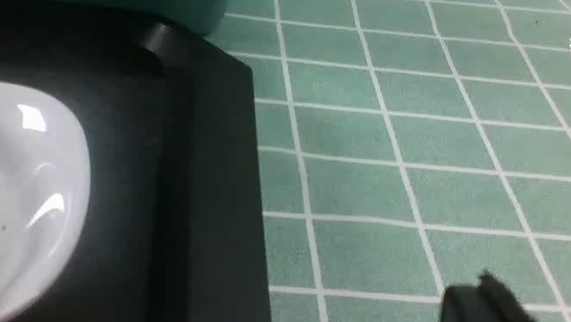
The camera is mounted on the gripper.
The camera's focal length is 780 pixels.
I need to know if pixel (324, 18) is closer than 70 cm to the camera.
yep
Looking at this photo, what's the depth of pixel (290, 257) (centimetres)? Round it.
approx. 30 cm
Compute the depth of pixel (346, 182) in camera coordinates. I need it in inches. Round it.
approx. 14 in
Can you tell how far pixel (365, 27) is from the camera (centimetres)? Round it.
approx. 45 cm
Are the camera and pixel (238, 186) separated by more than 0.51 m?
nope
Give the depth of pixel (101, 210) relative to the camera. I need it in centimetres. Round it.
approx. 30 cm
